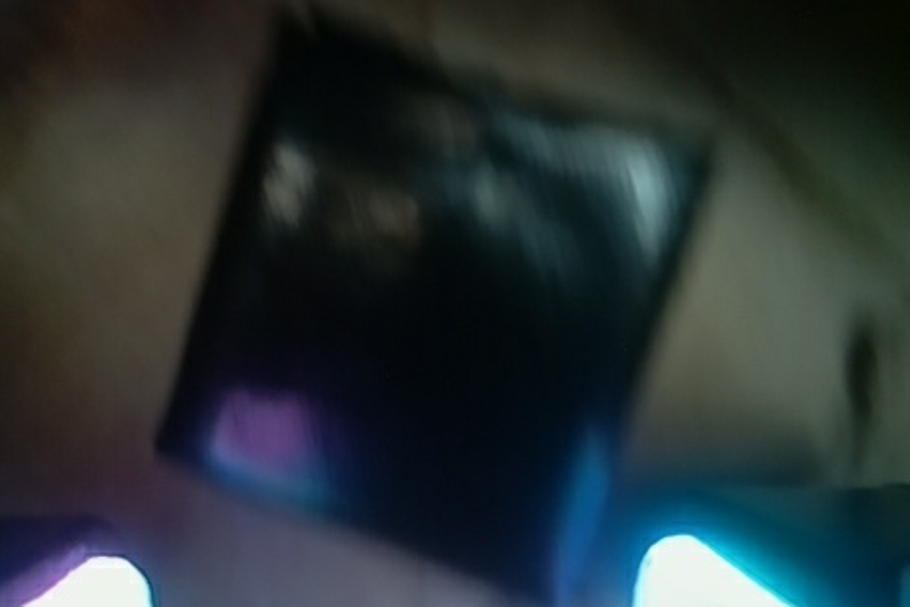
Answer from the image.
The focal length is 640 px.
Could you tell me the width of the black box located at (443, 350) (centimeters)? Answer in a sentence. A grasp on the black box located at (443, 350) requires a jaw opening of about 5.7 centimeters.
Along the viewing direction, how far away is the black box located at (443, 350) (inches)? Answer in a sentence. The black box located at (443, 350) has a depth from the camera of 3.3 inches.
